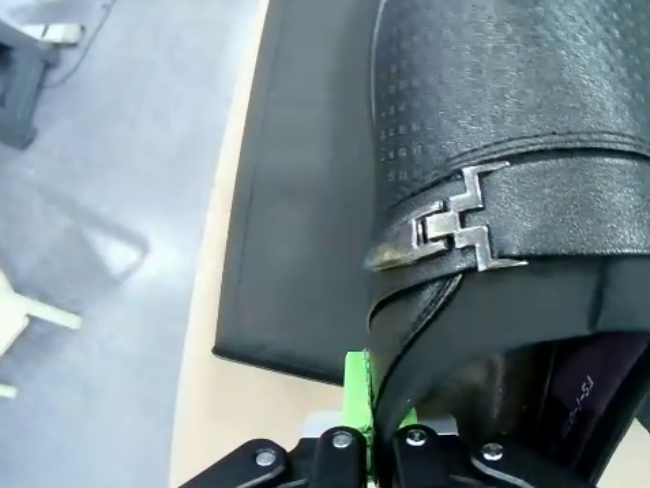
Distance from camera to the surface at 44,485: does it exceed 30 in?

yes

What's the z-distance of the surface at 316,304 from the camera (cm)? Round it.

26 cm

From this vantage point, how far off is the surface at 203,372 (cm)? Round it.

34 cm

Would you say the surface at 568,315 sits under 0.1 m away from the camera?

yes

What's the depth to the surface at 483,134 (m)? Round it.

0.09 m

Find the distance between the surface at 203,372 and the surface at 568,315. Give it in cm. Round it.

30 cm

